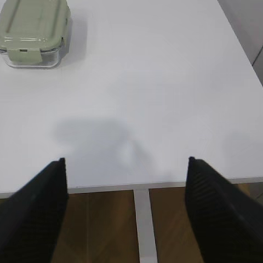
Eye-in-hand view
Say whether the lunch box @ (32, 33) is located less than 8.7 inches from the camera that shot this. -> No.
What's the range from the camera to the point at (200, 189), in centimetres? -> 10.4 centimetres.
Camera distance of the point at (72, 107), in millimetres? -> 381 millimetres.
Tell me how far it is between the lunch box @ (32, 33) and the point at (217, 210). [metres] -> 0.369 metres.
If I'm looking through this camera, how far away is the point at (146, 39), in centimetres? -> 48.4 centimetres.
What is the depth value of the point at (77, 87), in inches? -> 15.9 inches.
